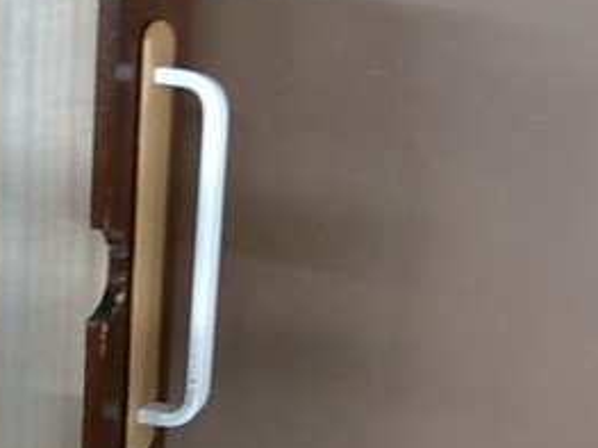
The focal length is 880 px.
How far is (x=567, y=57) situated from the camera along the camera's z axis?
494 millimetres

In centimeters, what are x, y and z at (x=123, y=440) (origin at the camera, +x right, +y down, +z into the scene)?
(-8.4, 10.5, 43.0)

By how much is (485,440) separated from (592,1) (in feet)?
0.885

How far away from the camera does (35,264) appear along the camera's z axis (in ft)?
1.526

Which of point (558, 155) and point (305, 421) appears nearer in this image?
point (558, 155)

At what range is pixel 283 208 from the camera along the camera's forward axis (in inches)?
21.88

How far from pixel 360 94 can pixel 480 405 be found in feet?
0.674

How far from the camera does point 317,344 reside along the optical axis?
56.3 cm

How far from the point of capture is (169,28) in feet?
1.363

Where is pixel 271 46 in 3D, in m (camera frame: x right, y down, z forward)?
(-0.015, -0.107, 0.542)

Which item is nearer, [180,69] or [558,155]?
[180,69]

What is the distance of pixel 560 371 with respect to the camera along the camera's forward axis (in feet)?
1.709

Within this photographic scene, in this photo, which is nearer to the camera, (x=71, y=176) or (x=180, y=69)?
(x=180, y=69)

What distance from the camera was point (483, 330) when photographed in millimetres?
531

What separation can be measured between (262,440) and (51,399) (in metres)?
0.161

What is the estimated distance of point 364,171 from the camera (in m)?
0.537

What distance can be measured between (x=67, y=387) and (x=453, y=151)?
254 mm

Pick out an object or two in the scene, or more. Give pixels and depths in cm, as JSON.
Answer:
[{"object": "white bar handle", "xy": [208, 251], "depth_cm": 41.2}]
